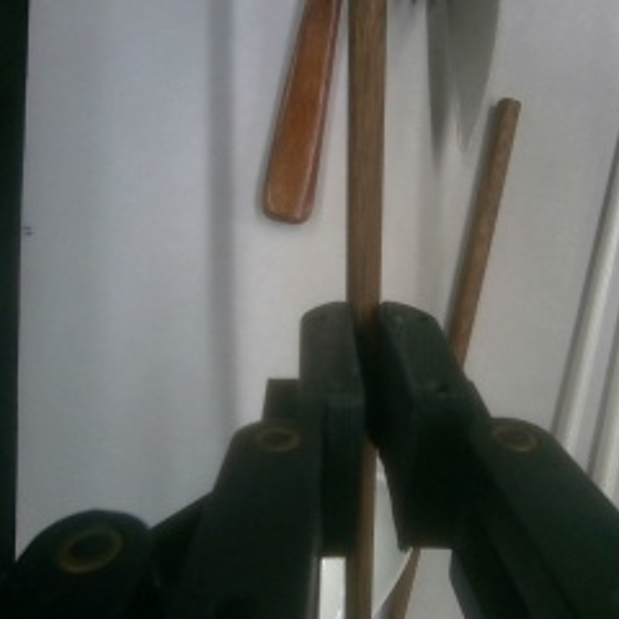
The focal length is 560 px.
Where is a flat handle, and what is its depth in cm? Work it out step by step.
Position in the image: (303, 109)
Endpoints: (280, 107), (324, 113)
Apparent size = √((324 − 280)² + (113 − 107)²) = 44 px
True size ≈ 1.3 cm
Distance = focal length × true size / apparent size = 560 × 1.3 / 44 = 16.5 cm
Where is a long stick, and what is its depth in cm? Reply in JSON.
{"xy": [362, 156], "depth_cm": 8.9}
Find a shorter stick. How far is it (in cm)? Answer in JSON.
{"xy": [483, 210], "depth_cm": 18.7}
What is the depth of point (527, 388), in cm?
19.1
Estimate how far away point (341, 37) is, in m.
0.18
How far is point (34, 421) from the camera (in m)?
0.16
